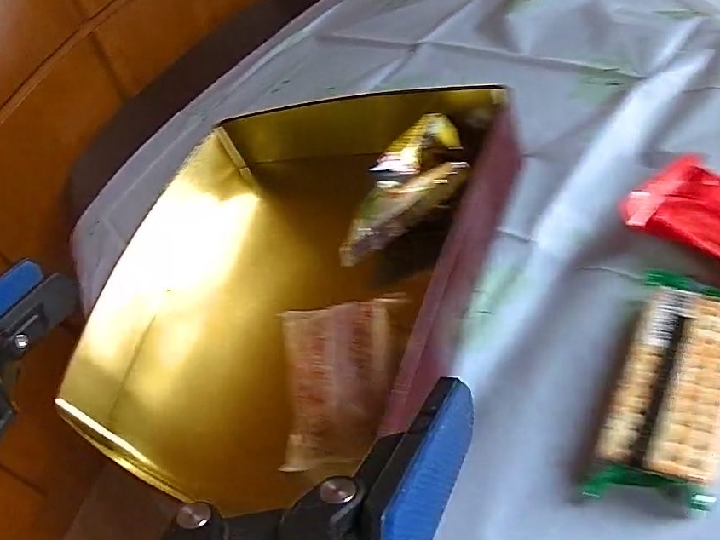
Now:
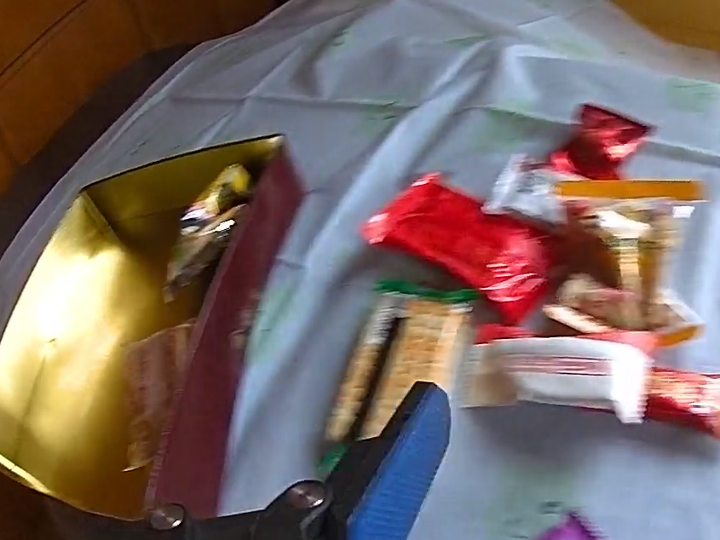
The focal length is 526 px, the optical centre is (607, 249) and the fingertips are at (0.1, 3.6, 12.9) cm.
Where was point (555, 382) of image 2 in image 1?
out of view
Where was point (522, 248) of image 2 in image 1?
out of view
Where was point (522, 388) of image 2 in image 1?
out of view
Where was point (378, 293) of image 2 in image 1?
[648, 285]
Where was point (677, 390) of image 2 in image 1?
out of view
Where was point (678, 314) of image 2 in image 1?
out of view
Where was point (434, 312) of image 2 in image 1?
out of view
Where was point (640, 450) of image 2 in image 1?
out of view
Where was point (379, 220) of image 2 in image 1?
[640, 199]
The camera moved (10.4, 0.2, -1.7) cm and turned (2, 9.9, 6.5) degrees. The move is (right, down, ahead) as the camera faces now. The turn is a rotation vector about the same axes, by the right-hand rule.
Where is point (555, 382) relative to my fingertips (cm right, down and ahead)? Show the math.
Same point in image 1: out of view, so can't triangulate
Estimated depth ≈ 22.6 cm
Right of the camera ≈ -2.3 cm
Down from the camera ≈ 5.9 cm
From the fingertips = (right, down, depth) − fingertips = (-2.3, 5.9, 22.6) − (0.1, 3.6, 12.9) = (-2.4, 2.3, 9.7) cm
Between the fingers? no
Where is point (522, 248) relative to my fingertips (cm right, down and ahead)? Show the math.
Same point in image 1: out of view, so can't triangulate
Estimated depth ≈ 29.4 cm
Right of the camera = (x − centre x) × depth ÷ focal length = (522 − 607) × 29.4 ÷ 526 = -4.8 cm
Down from the camera = (y − centre y) × depth ÷ focal length = (248 − 249) × 29.4 ÷ 526 = -0.1 cm
From the fingertips = (right, down, depth) − fingertips = (-4.8, -0.1, 29.4) − (0.1, 3.6, 12.9) = (-4.9, -3.7, 16.5) cm
Between the fingers? no
